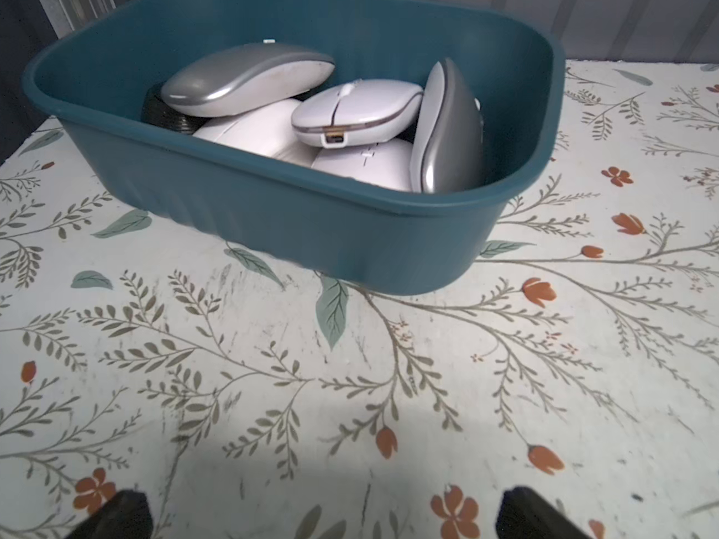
What planar nudge makes the fingers point straight at the small white mouse at (361, 113)? Answer in centimeters.
Answer: 1.9 cm right, then 8.1 cm up
What planar nudge makes the fingers point straight at the dark teal storage box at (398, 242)? Answer in centimeters.
Answer: 3.0 cm right, then 4.1 cm up
If the gripper moves 3.3 cm in the direction it points, is it still short of the dark teal storage box, or not?
Answer: Yes
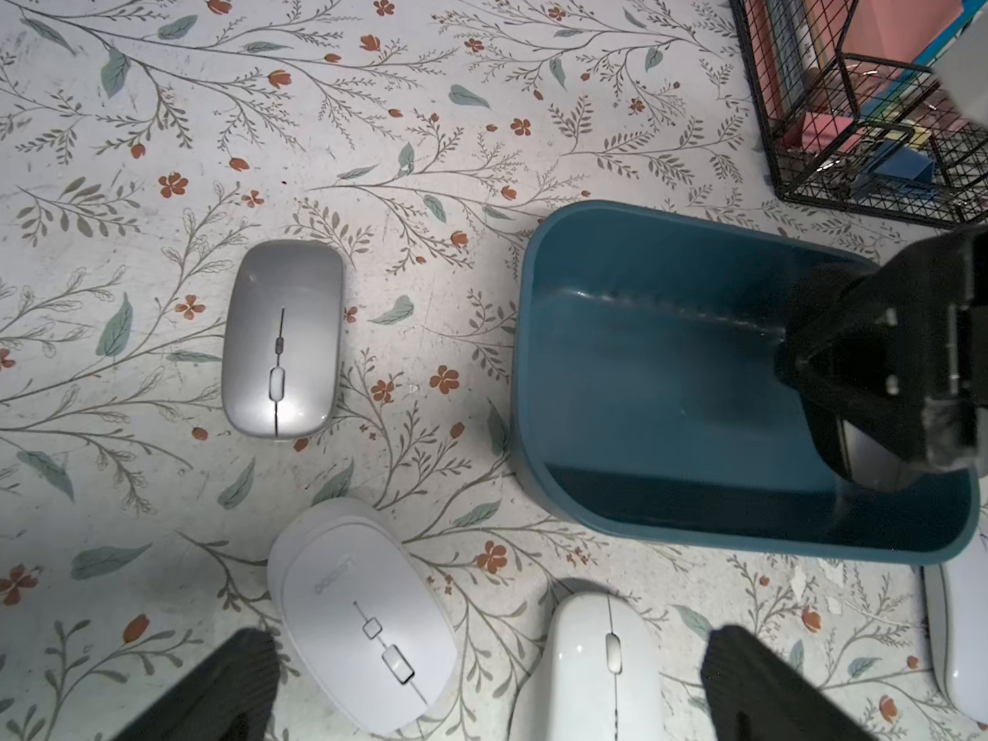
What planar nudge makes the fingers point straight at the white mice at (586, 737)? Answer in centimeters.
Answer: 4.3 cm right, then 12.1 cm down
What planar nudge makes the fingers point straight at the silver mouse at (288, 291)? Answer in centimeters.
Answer: 10.2 cm left, then 2.4 cm up
If the gripper moves 40 cm in the direction it points, is it still short of the silver mouse at (288, 291), or not?
Answer: No
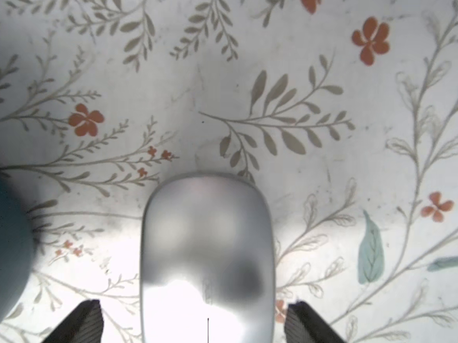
What planar nudge makes the fingers point straight at the grey mouse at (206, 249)? Answer in centimeters.
Answer: 0.3 cm right, then 1.3 cm up
